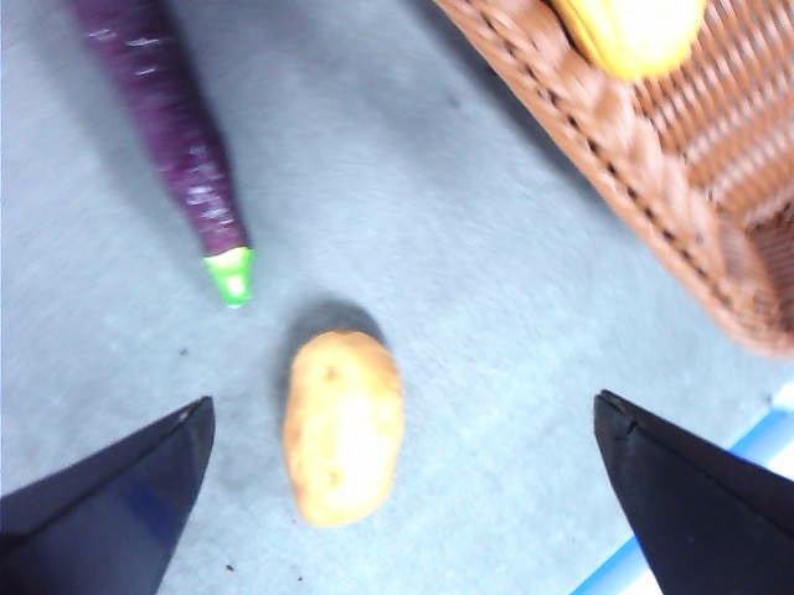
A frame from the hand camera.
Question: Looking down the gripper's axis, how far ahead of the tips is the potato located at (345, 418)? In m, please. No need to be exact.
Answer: 0.11 metres.

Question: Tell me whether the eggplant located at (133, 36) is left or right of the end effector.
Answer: Left.

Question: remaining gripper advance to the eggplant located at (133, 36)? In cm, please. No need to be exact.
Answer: 16 centimetres.

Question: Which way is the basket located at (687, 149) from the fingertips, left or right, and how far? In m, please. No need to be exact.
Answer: 0.15 metres right.

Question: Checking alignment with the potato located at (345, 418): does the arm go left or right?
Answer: Left.

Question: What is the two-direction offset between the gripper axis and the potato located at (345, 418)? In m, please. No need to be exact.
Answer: 0.03 metres left, 0.07 metres down.

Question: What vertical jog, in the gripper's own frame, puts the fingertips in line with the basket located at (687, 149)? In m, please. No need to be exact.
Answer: 0.04 metres up.

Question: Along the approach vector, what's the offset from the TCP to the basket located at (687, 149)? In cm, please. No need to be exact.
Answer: 19 centimetres.

